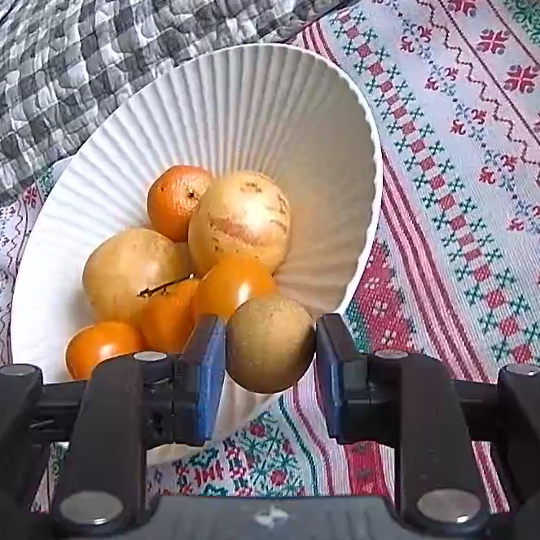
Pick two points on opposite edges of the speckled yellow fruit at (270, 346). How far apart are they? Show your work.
Actual size ≈ 2.3 cm
Endpoints: (270, 295), (270, 392)
Size in pixels = 392 − 295 = 97 px
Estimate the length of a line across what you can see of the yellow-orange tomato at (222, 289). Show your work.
Actual size ≈ 3.0 cm
Endpoints: (193, 307), (263, 266)
Size in pixels = √((263 − 193)² + (307 − 266)²) = 81 px
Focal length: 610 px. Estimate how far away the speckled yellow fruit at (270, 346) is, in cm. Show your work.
Depth = focal length × actual size / size in pixels = 610 × 2.3 / 97 = 14.5 cm
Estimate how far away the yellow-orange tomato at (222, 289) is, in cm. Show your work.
Depth = focal length × actual size / size in pixels = 610 × 3.0 / 81 = 22.6 cm
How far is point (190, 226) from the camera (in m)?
0.257
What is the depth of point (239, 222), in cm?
23.8
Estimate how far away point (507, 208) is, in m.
0.224
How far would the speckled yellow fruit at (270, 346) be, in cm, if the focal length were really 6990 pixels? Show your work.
Depth = focal length × actual size / size in pixels = 6990 × 2.3 / 97 = 165.7 cm
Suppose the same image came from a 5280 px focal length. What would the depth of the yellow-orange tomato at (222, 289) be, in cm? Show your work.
Depth = focal length × actual size / size in pixels = 5280 × 3.0 / 81 = 195.6 cm
